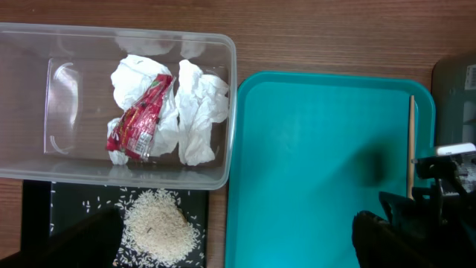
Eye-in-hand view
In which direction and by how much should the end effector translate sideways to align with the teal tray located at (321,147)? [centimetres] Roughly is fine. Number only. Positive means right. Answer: 13
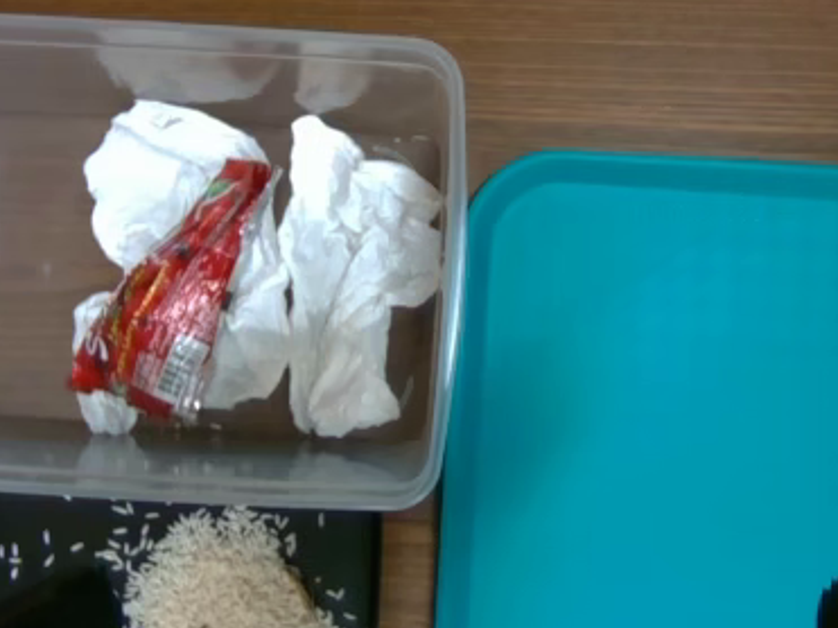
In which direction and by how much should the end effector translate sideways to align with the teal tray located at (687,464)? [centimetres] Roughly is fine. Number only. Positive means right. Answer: 11
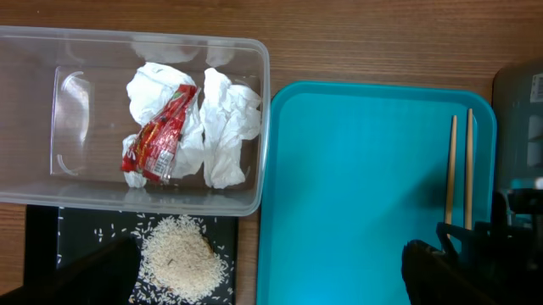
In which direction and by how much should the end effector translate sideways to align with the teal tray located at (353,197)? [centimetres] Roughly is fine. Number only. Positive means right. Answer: 11
